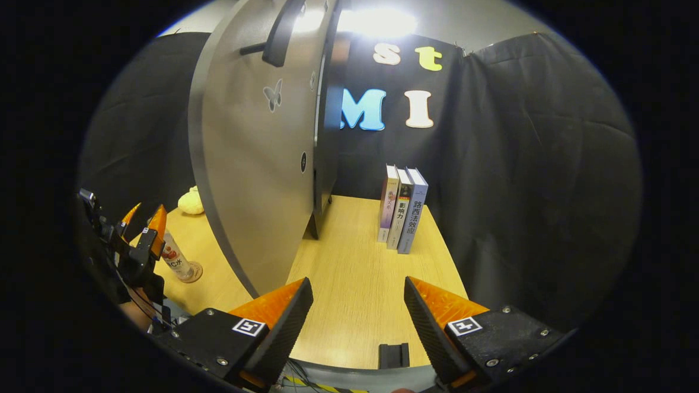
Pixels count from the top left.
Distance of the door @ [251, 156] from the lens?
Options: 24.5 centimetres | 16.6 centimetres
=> 16.6 centimetres
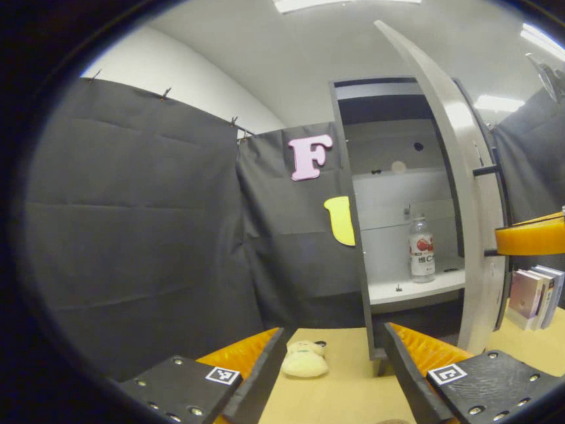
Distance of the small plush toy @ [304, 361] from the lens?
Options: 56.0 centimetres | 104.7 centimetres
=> 56.0 centimetres
